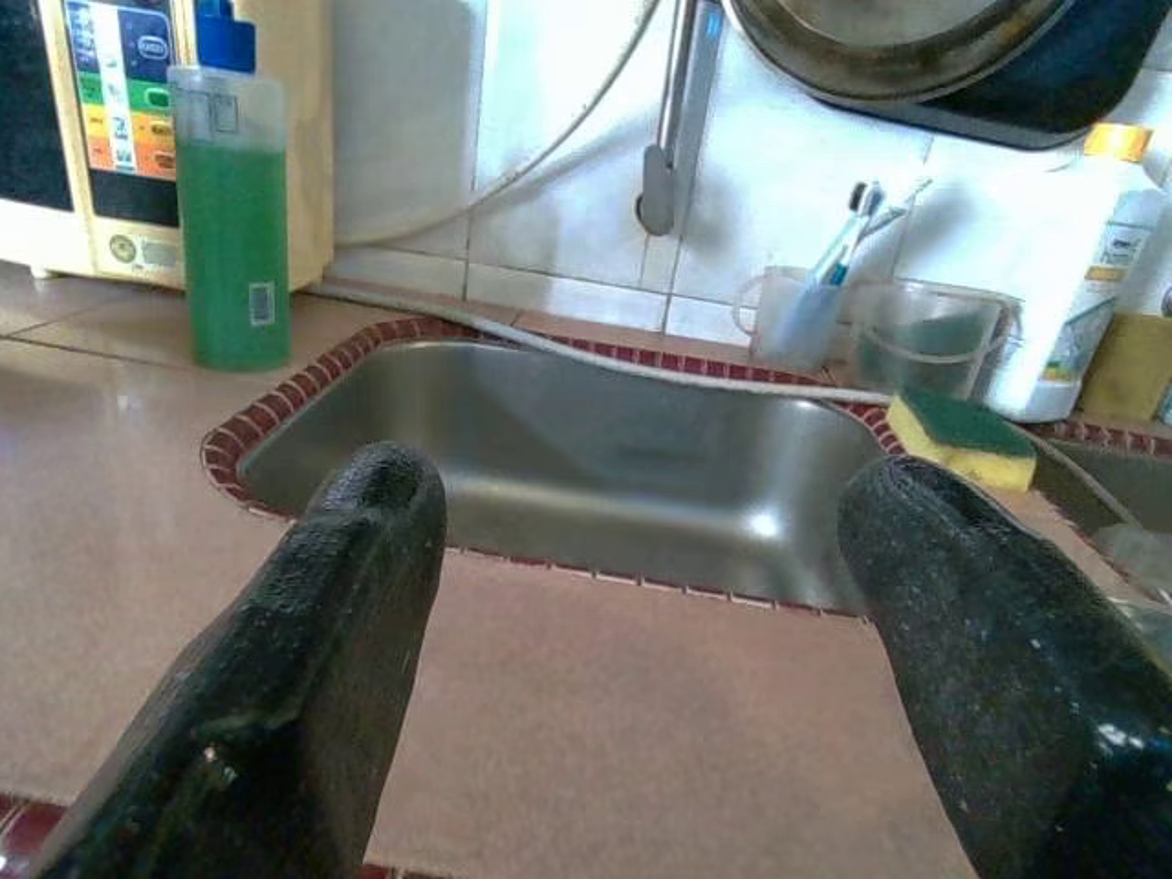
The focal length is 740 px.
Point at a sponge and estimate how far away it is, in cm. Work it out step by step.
Pixel: (962, 440)
Opposite edges: (891, 405), (1036, 471)
Size in the image = sqrt((1036 - 891)**2 + (471 - 405)**2) = 159 px
True size ~ 10.4 cm
Depth = focal length * true size / size in the image = 740 * 10.4 / 159 = 48.4 cm
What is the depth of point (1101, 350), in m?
0.63
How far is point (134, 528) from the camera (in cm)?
29.7
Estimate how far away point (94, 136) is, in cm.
48.1
